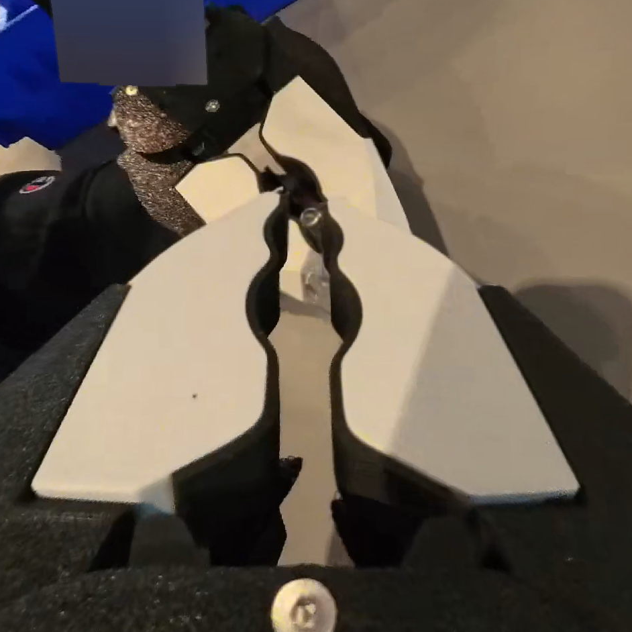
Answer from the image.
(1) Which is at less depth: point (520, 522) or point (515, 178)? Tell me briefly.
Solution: The nearer one is point (520, 522).
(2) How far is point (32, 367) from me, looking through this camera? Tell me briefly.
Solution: That's 7.9 cm.
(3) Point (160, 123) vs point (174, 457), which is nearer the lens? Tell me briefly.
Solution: Point (174, 457) is closer to the camera.
